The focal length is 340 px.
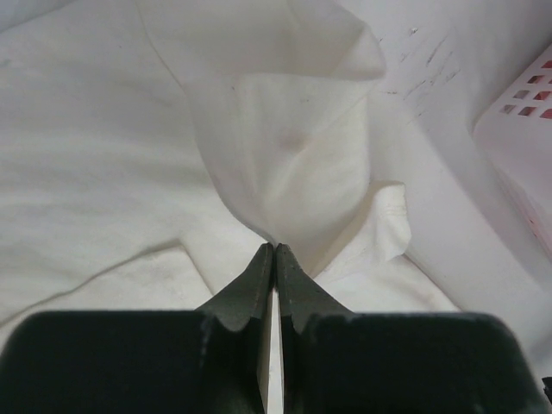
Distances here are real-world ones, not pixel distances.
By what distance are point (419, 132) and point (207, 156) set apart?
12.8 cm

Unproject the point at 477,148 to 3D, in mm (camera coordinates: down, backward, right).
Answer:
(-43, -226, 134)

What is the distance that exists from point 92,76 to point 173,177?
0.178 feet

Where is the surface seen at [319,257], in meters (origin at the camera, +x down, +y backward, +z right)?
(0.023, -0.177, 0.022)

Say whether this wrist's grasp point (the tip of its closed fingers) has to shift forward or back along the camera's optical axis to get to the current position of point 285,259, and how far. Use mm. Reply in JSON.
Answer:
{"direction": "back", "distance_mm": 28}

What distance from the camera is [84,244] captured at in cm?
16.9

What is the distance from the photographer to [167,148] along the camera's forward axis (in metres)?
0.158

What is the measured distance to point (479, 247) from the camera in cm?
28.4

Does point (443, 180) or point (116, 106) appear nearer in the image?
point (116, 106)

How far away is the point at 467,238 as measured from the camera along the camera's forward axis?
0.893ft

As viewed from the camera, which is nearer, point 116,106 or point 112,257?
point 116,106

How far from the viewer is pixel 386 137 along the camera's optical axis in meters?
0.198

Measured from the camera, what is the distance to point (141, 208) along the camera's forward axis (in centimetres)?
16.9

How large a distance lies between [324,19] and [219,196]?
9.7cm

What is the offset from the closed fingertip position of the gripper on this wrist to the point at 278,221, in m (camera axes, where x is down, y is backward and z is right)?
(-0.013, -0.011, 0.002)

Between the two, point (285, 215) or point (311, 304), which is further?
point (285, 215)

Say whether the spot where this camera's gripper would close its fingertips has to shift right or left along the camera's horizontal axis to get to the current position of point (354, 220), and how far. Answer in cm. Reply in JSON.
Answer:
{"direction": "right", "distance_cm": 4.2}

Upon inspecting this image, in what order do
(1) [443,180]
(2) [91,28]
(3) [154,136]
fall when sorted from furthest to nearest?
(1) [443,180] → (3) [154,136] → (2) [91,28]

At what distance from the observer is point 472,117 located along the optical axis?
8.32 inches

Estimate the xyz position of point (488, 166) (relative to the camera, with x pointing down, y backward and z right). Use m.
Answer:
(-0.033, -0.238, 0.149)

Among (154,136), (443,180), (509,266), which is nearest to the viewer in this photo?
(154,136)

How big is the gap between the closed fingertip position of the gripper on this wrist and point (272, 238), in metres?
0.009

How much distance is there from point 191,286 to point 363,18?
17.1cm

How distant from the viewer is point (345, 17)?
0.155m

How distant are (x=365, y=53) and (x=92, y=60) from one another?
12.2cm

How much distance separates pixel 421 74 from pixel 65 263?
0.213 metres

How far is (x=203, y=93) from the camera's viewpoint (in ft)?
0.493
